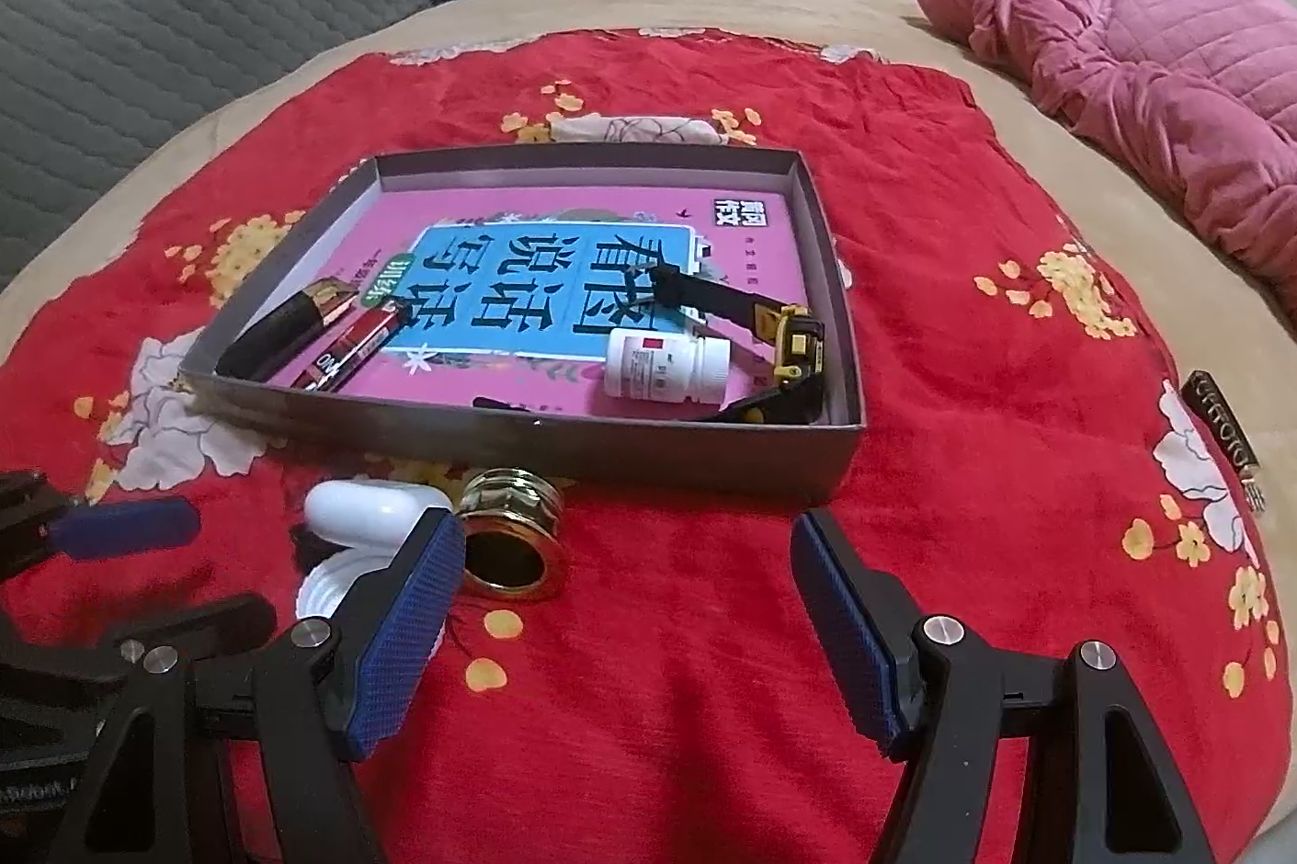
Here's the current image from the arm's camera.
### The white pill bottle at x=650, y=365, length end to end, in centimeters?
~4.5 cm.

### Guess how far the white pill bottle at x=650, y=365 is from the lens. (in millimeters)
~209 mm.

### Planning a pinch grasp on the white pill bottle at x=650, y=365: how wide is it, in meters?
~0.026 m.

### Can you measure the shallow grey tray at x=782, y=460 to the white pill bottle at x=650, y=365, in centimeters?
~5.9 cm.

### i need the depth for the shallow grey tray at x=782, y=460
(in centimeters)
~18.7 cm.

